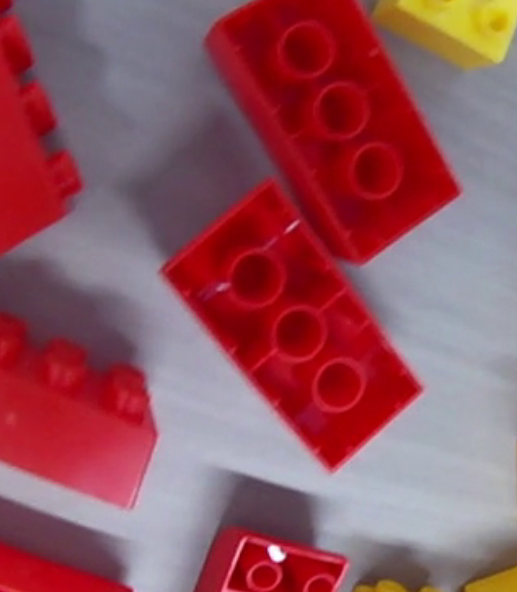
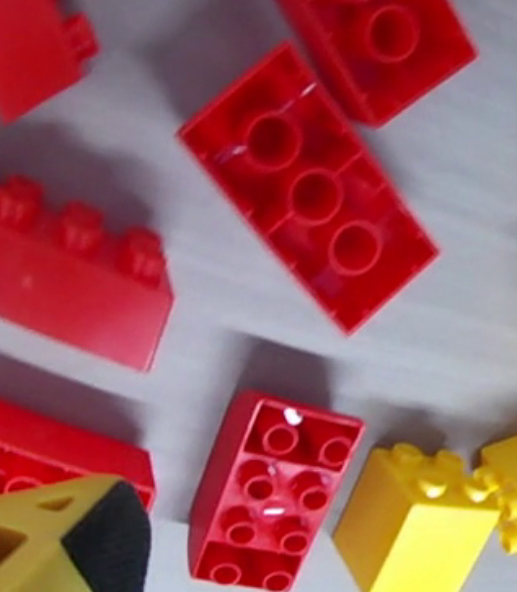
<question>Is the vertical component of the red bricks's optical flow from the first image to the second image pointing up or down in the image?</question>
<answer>up</answer>
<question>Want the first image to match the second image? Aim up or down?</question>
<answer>down</answer>
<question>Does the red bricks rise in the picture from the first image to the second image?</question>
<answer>yes</answer>
